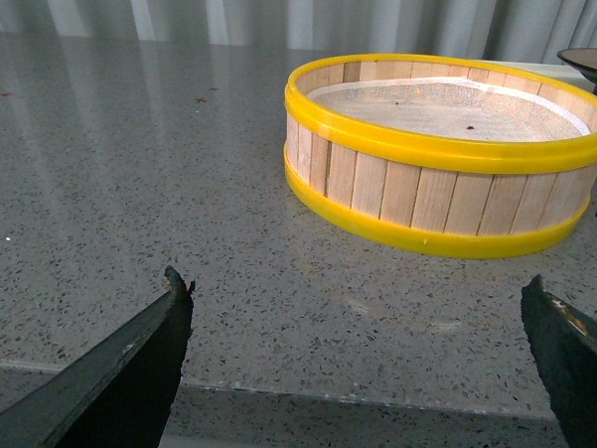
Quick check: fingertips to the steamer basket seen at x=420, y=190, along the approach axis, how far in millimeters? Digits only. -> 105
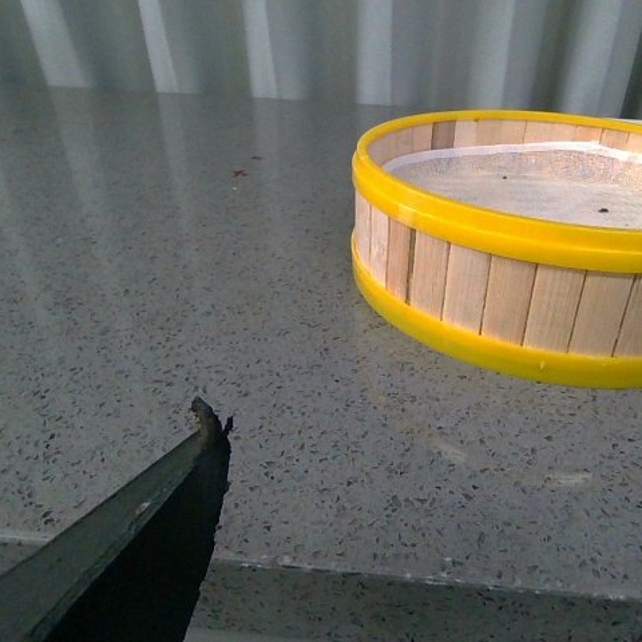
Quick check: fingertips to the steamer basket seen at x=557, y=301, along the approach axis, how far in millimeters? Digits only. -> 102
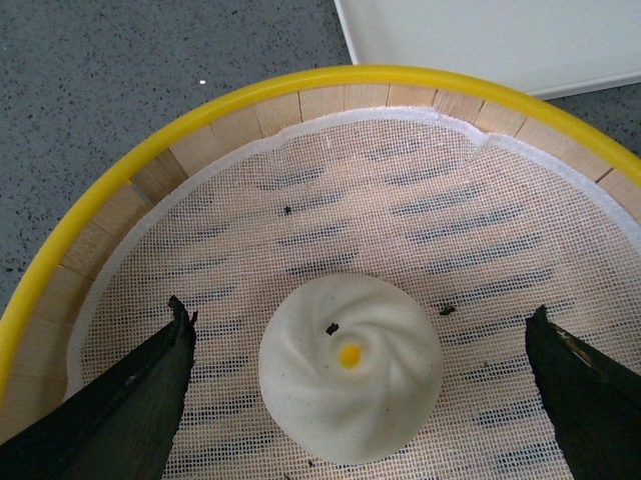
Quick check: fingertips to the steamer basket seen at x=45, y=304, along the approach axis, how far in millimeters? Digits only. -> 19
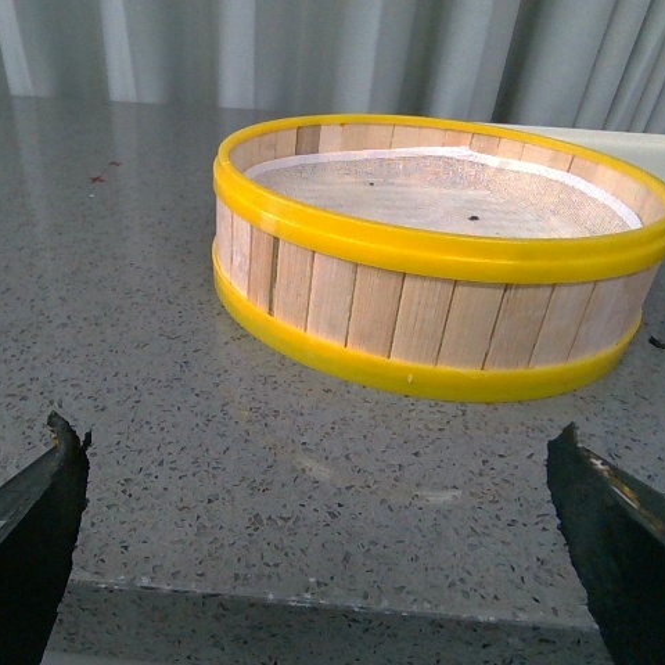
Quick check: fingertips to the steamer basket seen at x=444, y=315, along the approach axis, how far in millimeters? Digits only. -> 100
